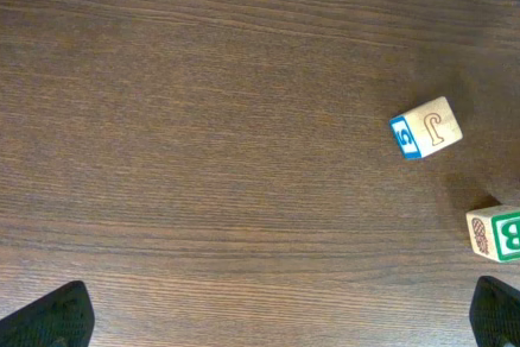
Input: If you rotated this photo by 180 degrees, would the green-faced cube located at (503, 234) be the higher of the two, compared with the pale-wood lettered cube located at (427, 131)?
Output: yes
Input: To nudge the pale-wood lettered cube located at (427, 131) with the gripper, which way should the gripper head, left or right, from the camera's view?
Output: right
Input: Would the centre of the photo get closer to the green-faced cube located at (503, 234) if the green-faced cube located at (503, 234) were nudged slightly leftward?
Output: yes
Input: If a tool sits on the right side of the green-faced cube located at (503, 234) in the camera's view and pushes it sideways, will the green-faced cube located at (503, 234) move away from the gripper?
Output: no
Input: Would a gripper starting at the left edge of the image have more or less risk of hitting the pale-wood lettered cube located at (427, 131) than one at the right edge?
Output: less
